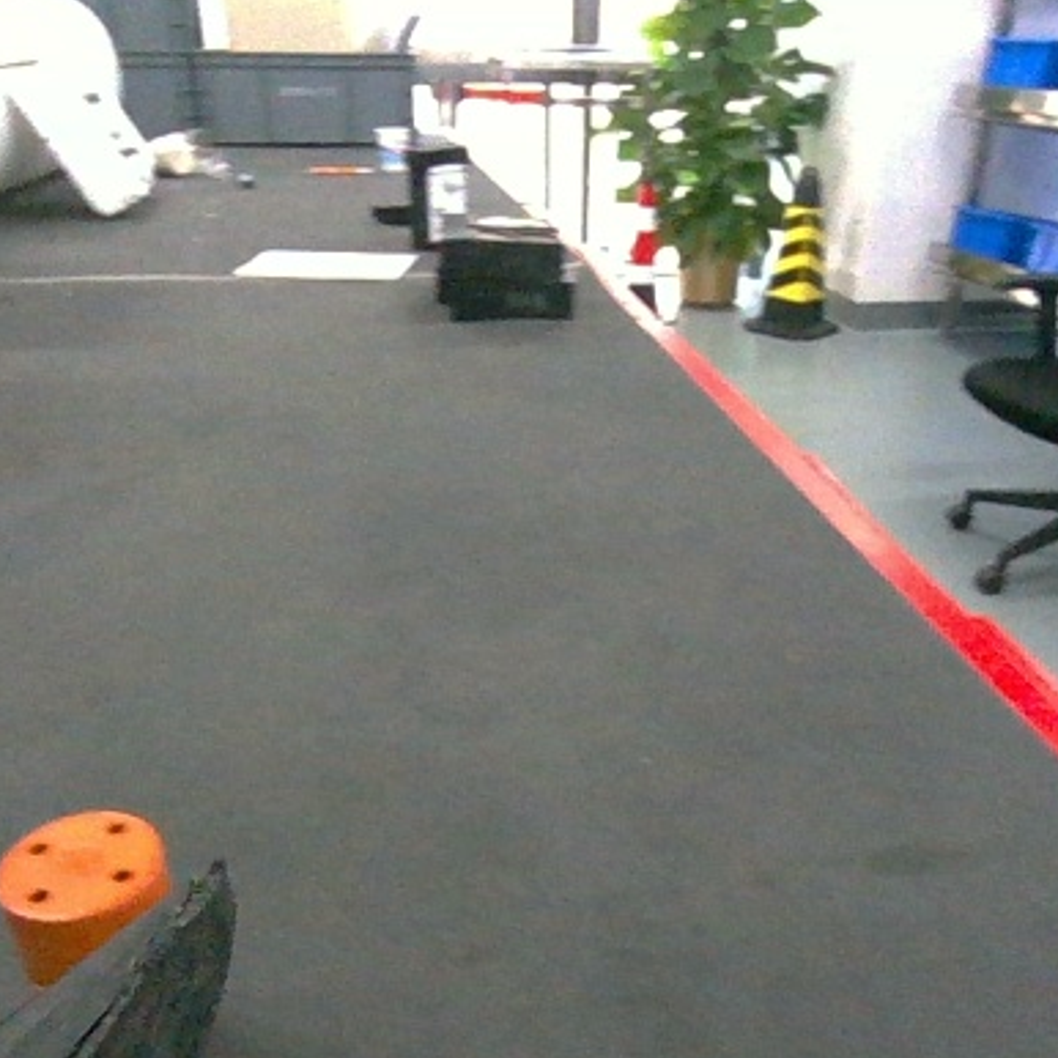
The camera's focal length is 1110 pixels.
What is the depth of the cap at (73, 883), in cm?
30.4
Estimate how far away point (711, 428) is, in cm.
91.7
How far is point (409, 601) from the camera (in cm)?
64.1
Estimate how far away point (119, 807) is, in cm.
46.6
